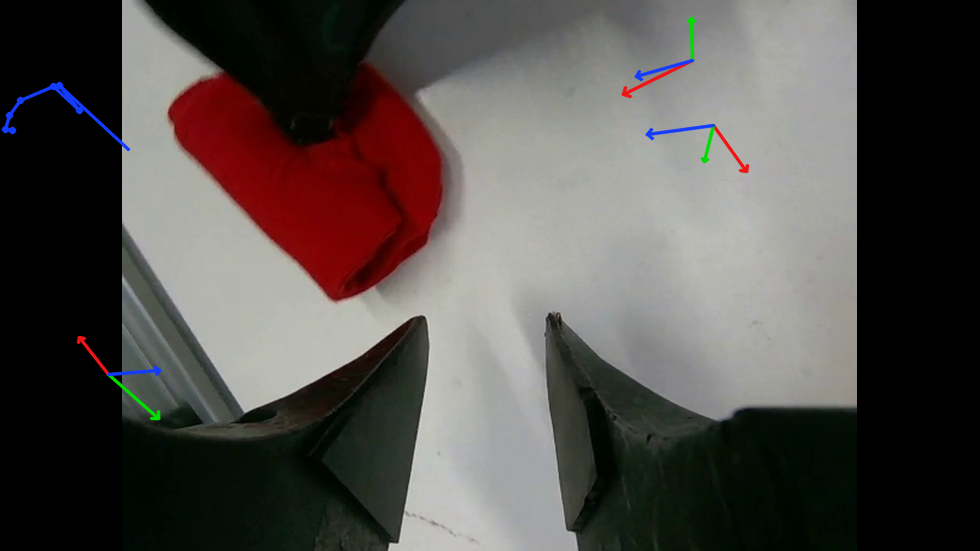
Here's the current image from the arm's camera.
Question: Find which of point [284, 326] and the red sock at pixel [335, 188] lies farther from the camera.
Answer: point [284, 326]

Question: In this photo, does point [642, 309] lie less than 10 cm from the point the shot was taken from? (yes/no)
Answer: no

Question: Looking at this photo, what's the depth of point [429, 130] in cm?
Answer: 18.8 cm

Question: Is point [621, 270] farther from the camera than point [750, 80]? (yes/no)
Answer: yes

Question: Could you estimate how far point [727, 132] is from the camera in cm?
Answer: 16.8 cm

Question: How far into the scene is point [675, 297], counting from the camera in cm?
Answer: 19.0 cm

